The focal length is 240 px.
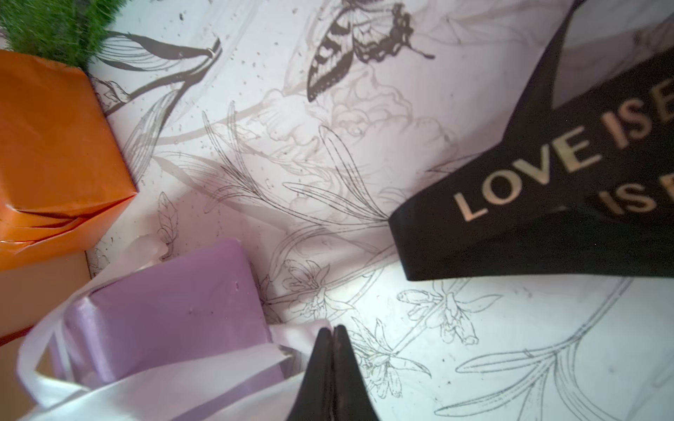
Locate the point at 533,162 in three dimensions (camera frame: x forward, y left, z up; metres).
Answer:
(0.075, -0.064, 0.013)

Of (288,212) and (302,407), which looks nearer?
(302,407)

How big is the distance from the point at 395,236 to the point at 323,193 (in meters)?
0.052

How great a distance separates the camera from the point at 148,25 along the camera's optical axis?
19.0cm

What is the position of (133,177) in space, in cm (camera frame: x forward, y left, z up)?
(23.2, 19.3, 2.6)

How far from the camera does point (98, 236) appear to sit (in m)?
0.272

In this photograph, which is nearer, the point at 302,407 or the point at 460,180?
the point at 302,407

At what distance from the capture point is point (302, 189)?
0.149 meters

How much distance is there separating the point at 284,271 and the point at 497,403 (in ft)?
0.437

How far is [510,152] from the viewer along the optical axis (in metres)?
0.078

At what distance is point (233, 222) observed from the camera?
18.0 centimetres

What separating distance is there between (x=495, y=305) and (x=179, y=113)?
0.790 feet

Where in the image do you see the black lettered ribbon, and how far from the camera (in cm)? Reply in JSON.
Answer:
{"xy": [547, 204], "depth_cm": 7.6}

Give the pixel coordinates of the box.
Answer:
[175,291]

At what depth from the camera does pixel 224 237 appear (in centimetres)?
18.6

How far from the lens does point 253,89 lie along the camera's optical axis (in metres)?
0.154

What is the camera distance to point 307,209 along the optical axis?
0.149 m

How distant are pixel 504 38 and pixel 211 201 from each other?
198mm

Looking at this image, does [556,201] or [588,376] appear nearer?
[556,201]
